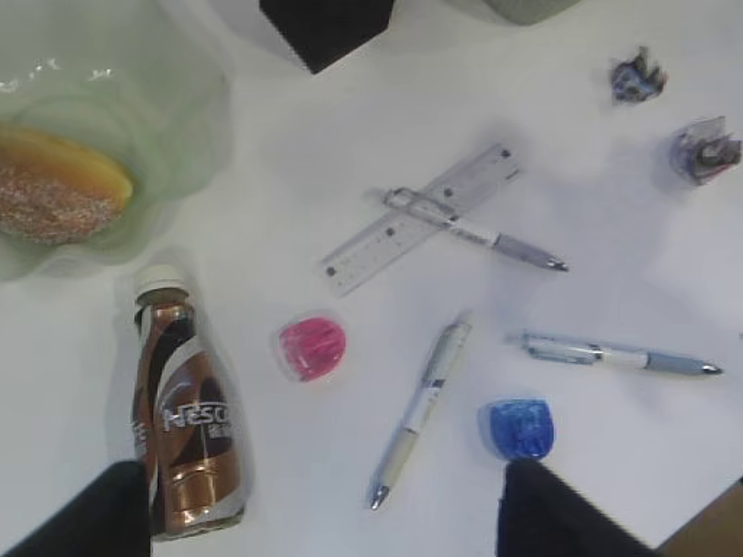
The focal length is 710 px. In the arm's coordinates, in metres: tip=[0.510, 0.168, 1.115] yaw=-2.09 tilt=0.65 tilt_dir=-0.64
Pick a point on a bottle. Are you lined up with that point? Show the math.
Bottle: at (184, 434)
Where the gripper would land, going straight down: (268, 523)
Gap right in the image ~ -0.050 m
Gap up in the image ~ 0.047 m
Image right, in the arm's axes = (cos(yaw), sin(yaw)) = (cos(-2.09), sin(-2.09)) = (-0.496, -0.868)
Image up, in the arm's axes = (-sin(yaw), cos(yaw)) = (0.868, -0.496)
Move = gap right * image right + gap up * image up = -0.050 * (-0.496, -0.868) + 0.047 * (0.868, -0.496) = (0.066, 0.020) m
Goal = tip + move = (0.510, 0.168) + (0.066, 0.020) = (0.576, 0.188) m
Distance to move = sqrt(0.066**2 + 0.020**2) = 0.069 m
Lined up (within 0.02 m)? 0.069 >= 0.02, so no
